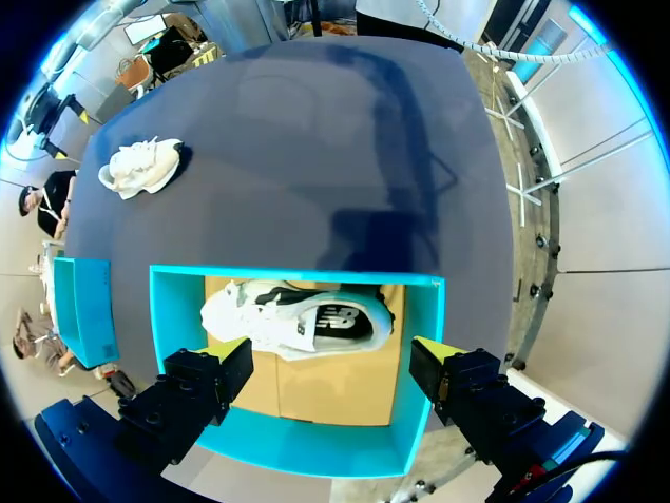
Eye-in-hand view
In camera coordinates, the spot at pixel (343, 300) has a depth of 25cm.
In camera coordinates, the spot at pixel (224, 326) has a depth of 28cm.
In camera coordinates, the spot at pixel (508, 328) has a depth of 33cm.
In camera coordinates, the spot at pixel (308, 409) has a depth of 33cm.
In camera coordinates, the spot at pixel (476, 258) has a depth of 34cm.
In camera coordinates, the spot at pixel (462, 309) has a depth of 34cm.
